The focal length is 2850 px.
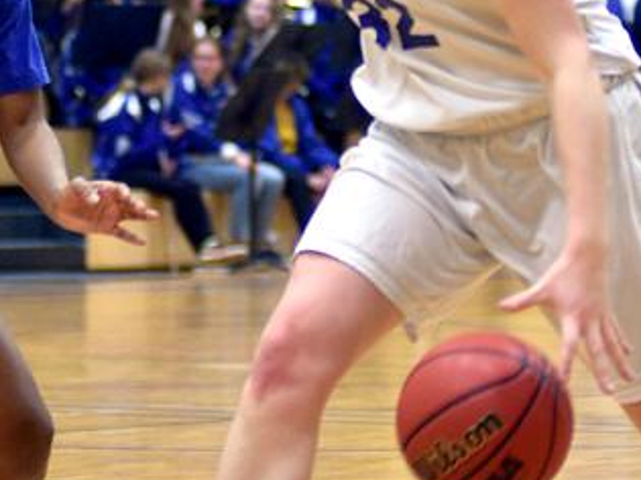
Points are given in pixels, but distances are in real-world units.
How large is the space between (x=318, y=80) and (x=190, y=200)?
2163 millimetres

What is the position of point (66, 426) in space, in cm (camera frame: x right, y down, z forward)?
(-77, 56, 865)

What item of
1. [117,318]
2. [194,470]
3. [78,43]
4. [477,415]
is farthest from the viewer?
[78,43]

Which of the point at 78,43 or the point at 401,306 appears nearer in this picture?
the point at 401,306

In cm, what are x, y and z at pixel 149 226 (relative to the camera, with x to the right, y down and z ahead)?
(-109, -8, 1814)

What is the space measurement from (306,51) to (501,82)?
14.0 m

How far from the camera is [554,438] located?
399cm

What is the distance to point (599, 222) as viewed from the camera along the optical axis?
3.95 meters

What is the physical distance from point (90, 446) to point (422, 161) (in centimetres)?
395

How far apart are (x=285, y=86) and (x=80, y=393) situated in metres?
8.19

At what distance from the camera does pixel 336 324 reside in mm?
4104

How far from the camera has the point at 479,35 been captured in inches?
164

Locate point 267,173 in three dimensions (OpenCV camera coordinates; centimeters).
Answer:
(-34, -43, 1837)

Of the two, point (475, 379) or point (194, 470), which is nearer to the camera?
point (475, 379)

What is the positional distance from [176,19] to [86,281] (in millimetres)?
2280

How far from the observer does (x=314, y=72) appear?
1972cm

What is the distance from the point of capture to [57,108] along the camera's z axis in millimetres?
18414

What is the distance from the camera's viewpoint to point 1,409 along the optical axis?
490cm

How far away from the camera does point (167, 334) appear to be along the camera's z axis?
1254 cm

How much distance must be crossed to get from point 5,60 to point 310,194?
13964 millimetres

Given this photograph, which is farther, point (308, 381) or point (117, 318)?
point (117, 318)

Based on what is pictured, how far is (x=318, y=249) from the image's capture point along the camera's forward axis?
417 cm

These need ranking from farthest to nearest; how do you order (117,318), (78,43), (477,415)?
(78,43), (117,318), (477,415)
